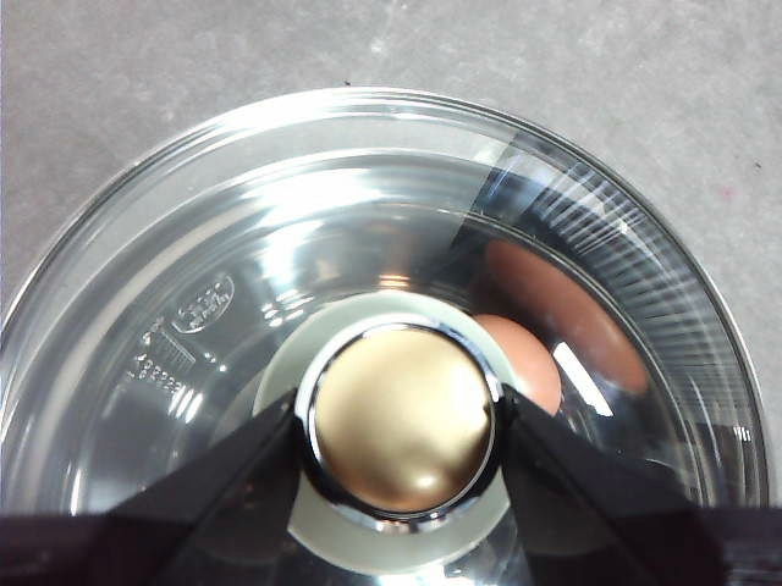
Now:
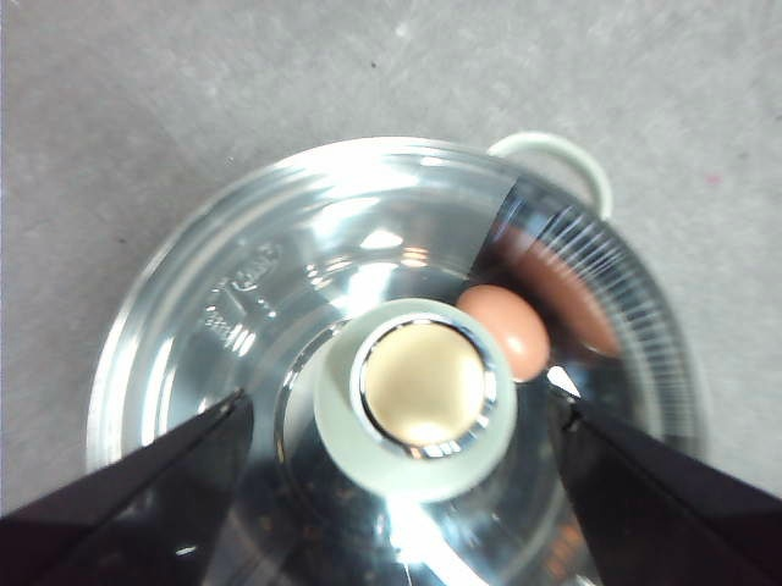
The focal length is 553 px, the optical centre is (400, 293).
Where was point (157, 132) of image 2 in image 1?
[106, 161]
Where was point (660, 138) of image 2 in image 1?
[664, 150]
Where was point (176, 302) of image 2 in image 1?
[93, 353]
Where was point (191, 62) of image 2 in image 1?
[146, 86]
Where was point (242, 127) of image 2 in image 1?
hidden
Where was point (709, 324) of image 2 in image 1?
hidden
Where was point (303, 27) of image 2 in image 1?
[270, 46]
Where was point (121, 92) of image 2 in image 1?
[68, 120]
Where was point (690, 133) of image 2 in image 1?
[696, 144]
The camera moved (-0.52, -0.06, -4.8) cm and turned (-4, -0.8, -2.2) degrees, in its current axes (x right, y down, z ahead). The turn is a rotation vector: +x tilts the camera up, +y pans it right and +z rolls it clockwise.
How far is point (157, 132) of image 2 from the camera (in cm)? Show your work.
Match in image 1: (106, 161)
Lens distortion: small
With the camera's turn undone = (106, 161) rotated by (4, 0.8, 2.2) degrees = (116, 109)
Parallax in x = 116 − 157 = -41 px
Pixels from centre = 116 − 400 = -284 px
Depth = (focal length × move right − pixels from centre × move ahead) / parallax = (553 × (-0.52) − (-284) × (-4.8)) / (-41) = (-287.56 − 1363.2) / (-41) = -1650.76 / (-41) = 40.3 cm
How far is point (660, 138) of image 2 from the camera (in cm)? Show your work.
Match in image 1: (664, 150)
Lens distortion: small
With the camera's turn undone = (664, 150) rotated by (4, 0.8, 2.2) degrees = (685, 118)
Parallax in x = 685 − 660 = 25 px
Pixels from centre = 685 − 400 = 285 px
Depth = (focal length × move right − pixels from centre × move ahead) / parallax = (553 × (-0.52) − 285 × (-4.8)) / 25 = (-287.56 − (-1368)) / 25 = 1080.44 / 25 = 43.2 cm
